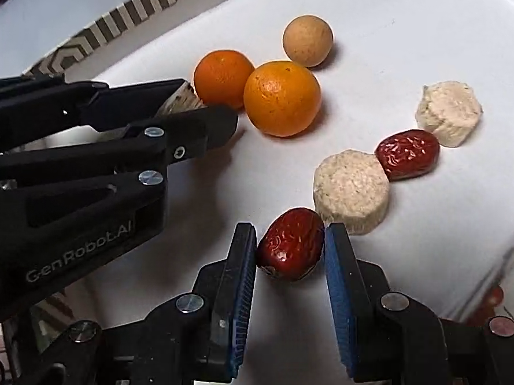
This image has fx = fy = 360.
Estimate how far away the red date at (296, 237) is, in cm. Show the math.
Actual size ≈ 2.6 cm
Edge pixels: (274, 276), (313, 211)
Size in the image = √((313 − 274)² + (276 − 211)²) = 76 px
Depth = focal length × actual size ÷ size in the image = 360 × 2.6 ÷ 76 = 12.3 cm
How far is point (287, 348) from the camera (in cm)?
11.4
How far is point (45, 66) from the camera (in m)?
0.175
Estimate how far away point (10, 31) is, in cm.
224.1
